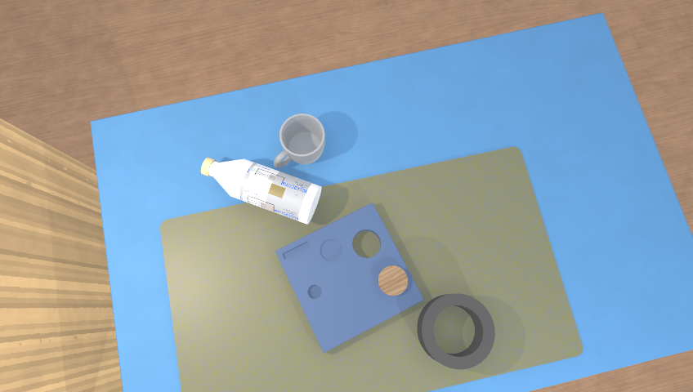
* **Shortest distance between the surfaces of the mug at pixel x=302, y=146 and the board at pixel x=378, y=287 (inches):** 4.3
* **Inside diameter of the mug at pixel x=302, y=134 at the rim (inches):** 2.7
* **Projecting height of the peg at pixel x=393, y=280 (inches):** 0.3
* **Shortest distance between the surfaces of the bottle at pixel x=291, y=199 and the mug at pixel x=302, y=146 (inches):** 0.2
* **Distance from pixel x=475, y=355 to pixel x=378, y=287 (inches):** 7.0
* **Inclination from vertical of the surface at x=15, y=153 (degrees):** 0
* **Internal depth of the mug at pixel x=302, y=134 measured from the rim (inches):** 2.4
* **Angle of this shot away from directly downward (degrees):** 13
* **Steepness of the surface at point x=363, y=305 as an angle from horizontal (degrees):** 0
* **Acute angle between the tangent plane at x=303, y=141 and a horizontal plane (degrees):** 0
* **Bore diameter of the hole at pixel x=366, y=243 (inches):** 1.9
